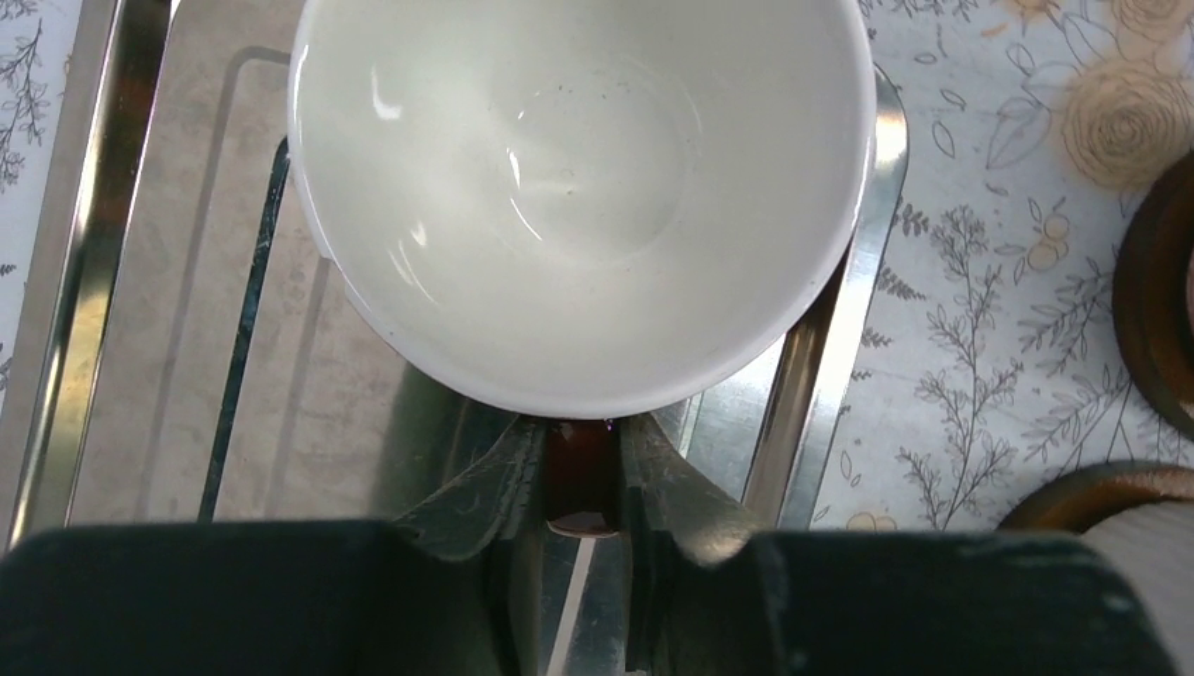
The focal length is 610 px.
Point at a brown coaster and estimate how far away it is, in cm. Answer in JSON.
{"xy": [1100, 492], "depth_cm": 18.8}
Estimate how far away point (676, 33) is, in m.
0.14
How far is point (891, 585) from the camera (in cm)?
3.2
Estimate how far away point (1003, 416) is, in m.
0.20
